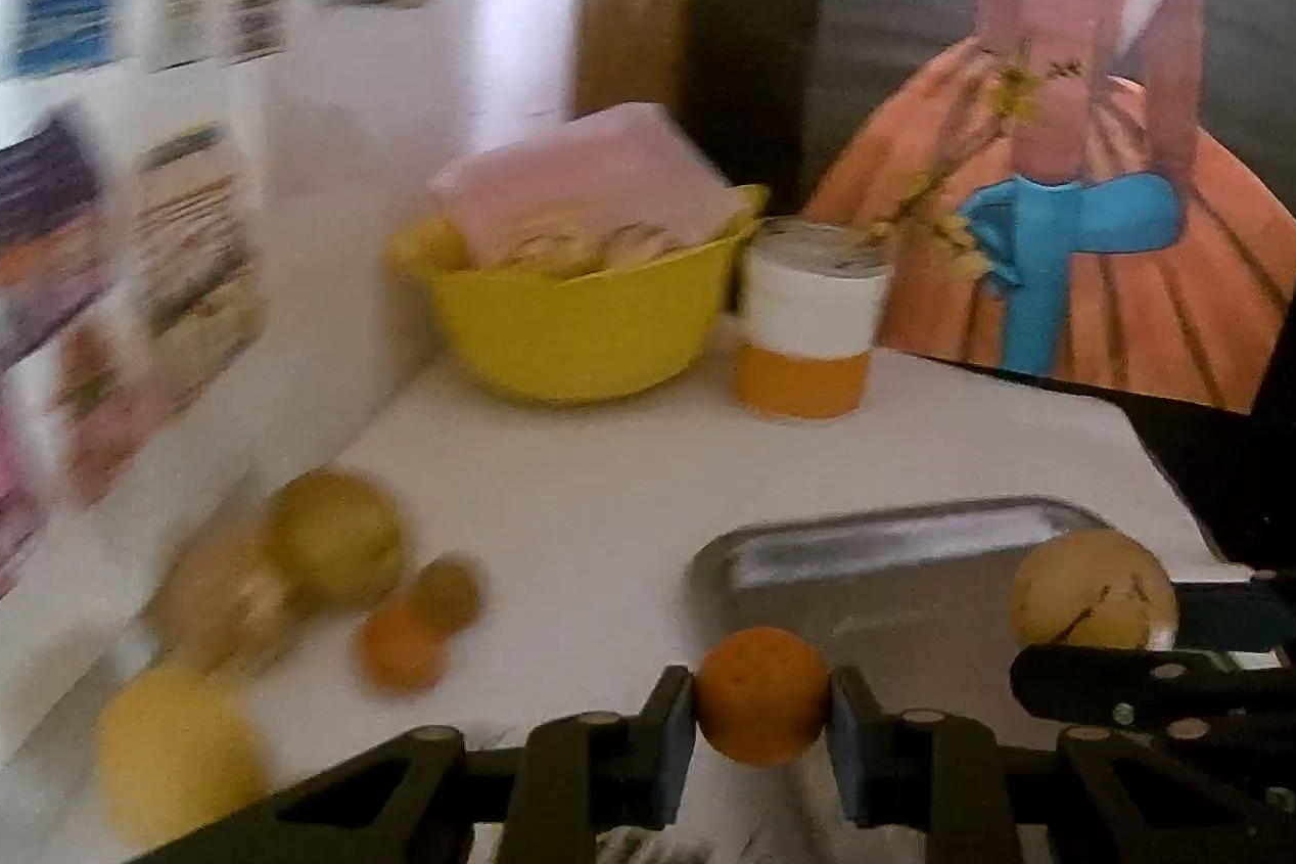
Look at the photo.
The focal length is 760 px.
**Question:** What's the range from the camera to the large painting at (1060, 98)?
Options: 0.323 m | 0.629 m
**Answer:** 0.629 m

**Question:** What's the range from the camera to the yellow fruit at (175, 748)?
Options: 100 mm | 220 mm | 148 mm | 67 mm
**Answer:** 148 mm

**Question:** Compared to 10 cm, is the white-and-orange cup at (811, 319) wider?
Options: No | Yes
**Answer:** No

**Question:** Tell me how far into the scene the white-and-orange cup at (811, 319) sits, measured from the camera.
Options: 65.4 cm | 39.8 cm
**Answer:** 39.8 cm

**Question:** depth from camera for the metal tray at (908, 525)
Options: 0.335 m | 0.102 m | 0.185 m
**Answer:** 0.335 m

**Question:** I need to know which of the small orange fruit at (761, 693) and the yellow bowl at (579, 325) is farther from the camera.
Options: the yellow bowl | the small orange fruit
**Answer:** the yellow bowl

